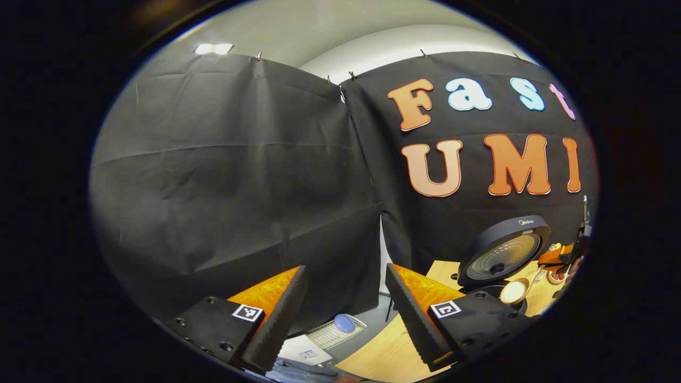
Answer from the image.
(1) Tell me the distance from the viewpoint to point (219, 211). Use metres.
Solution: About 0.388 m.
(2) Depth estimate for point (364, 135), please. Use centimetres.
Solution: Roughly 102.3 cm from the viewpoint.
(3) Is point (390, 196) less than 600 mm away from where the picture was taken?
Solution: No.
